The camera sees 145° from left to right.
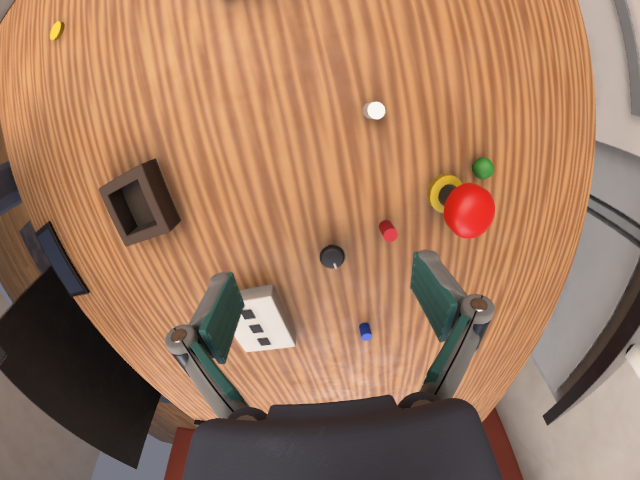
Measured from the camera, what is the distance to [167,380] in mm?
447

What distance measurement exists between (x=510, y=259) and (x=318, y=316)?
30.3 cm

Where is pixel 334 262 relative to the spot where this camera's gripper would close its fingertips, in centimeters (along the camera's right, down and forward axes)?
(1.3, 0.3, 13.7)

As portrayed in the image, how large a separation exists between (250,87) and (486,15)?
273 mm

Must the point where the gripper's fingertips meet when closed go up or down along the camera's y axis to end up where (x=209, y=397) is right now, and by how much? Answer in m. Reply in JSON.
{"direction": "down", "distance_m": 0.033}

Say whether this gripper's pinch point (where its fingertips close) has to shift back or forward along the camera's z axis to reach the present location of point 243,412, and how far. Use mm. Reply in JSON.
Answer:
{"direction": "back", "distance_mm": 76}

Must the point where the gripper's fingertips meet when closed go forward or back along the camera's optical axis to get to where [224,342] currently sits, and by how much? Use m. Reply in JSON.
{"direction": "back", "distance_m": 0.030}

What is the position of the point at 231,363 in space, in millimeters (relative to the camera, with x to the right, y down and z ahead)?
(-159, 221, 396)

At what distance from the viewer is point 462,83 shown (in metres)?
0.198

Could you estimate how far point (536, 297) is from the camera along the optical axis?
35.6 centimetres

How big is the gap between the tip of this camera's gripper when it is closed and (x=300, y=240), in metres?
0.150

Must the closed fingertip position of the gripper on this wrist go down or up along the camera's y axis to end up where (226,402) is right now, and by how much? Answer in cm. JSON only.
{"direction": "down", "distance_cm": 3.1}

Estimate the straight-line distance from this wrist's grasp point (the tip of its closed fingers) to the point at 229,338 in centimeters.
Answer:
5.8

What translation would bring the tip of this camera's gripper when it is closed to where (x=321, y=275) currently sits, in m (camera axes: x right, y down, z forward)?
(-0.001, 0.021, 0.170)

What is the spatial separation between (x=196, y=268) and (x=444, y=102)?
347 mm

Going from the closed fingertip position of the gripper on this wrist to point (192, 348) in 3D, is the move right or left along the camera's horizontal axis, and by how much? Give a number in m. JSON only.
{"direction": "left", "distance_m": 0.052}

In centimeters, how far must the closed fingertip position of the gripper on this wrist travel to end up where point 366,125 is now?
16.4

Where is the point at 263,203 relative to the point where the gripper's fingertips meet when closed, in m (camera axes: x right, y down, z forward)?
(-0.062, -0.060, 0.124)

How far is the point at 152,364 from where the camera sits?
0.416 metres

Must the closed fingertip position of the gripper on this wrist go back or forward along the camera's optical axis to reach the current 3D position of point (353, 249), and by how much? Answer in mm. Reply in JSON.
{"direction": "forward", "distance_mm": 154}
